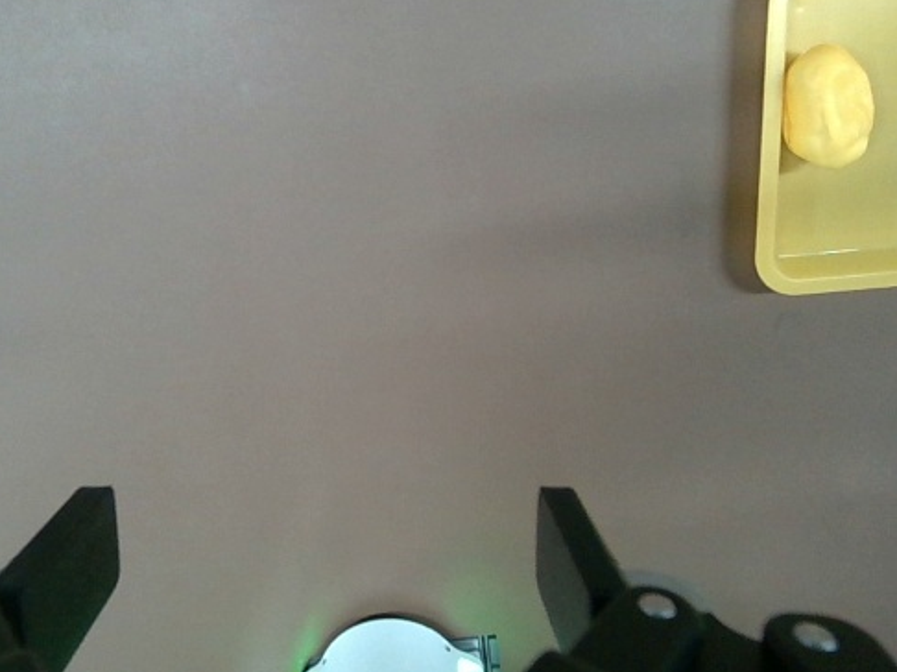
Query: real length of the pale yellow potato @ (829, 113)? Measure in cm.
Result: Approximately 9.0 cm.
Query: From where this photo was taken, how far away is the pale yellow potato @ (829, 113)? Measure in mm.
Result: Estimated at 520 mm.
